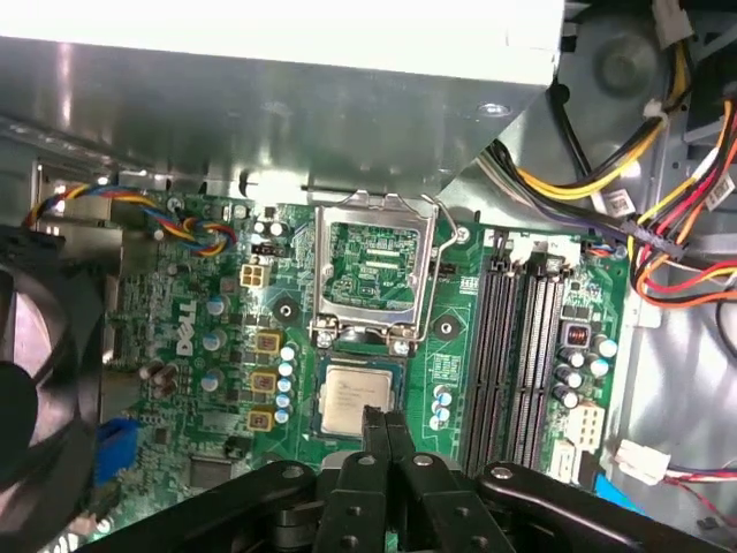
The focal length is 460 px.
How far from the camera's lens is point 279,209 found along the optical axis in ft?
0.687

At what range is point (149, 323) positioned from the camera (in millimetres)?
215

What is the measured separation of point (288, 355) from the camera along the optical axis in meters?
0.208

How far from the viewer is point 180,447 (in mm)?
219

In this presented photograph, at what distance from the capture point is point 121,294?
0.215 metres

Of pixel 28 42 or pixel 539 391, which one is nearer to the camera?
pixel 28 42

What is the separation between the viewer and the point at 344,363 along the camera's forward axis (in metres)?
0.210

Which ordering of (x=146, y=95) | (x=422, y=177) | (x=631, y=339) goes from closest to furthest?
(x=146, y=95)
(x=422, y=177)
(x=631, y=339)

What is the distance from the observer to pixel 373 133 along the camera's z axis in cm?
10.5

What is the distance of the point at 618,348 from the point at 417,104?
0.603 ft

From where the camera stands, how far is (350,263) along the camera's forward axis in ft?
0.691

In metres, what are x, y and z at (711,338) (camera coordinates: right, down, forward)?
(0.172, 0.026, 0.225)

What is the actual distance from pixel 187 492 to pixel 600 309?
0.215 metres

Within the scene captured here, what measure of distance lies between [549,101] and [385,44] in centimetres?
17.5

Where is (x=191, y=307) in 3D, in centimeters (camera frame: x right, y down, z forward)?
(-8.2, 1.0, 21.4)

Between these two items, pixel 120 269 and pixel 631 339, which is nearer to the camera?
pixel 120 269

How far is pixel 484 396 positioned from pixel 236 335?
0.388 feet

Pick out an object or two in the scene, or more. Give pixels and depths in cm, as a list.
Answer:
- green board [461, 323]: 21.1 cm
- cpu [349, 398]: 20.8 cm
